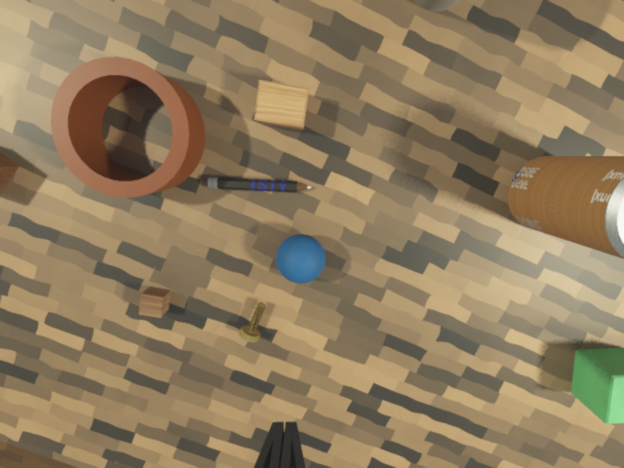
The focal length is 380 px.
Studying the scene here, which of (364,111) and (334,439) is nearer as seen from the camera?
(364,111)

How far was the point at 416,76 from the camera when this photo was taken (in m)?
0.325

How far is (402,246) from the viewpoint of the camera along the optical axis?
0.354 m

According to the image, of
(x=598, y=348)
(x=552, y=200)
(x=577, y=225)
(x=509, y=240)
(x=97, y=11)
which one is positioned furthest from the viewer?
(x=598, y=348)

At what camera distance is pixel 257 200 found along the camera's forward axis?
343 millimetres

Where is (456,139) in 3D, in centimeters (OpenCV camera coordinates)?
(12.7, -8.2, 33.6)

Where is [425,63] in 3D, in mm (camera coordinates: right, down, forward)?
(96, -143, 323)

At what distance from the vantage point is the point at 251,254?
13.90 inches

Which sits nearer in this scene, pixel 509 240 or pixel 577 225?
pixel 577 225

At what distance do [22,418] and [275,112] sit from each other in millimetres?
390

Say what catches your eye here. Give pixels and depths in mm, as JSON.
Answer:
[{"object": "can", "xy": [572, 200], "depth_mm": 260}, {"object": "ball", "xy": [300, 258], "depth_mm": 311}, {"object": "bolt", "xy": [252, 329], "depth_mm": 354}, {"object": "block", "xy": [281, 104], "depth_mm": 296}, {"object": "pencil", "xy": [255, 184], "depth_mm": 331}, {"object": "cube", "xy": [154, 301], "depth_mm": 340}]

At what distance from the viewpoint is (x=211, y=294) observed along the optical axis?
36.0 centimetres

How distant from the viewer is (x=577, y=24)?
319mm

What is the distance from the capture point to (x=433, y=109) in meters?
0.330

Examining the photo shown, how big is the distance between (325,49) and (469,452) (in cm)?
42.0

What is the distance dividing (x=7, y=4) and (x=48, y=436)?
0.396 metres

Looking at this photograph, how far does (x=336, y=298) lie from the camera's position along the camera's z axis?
1.193ft

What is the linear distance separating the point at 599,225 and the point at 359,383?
9.77 inches
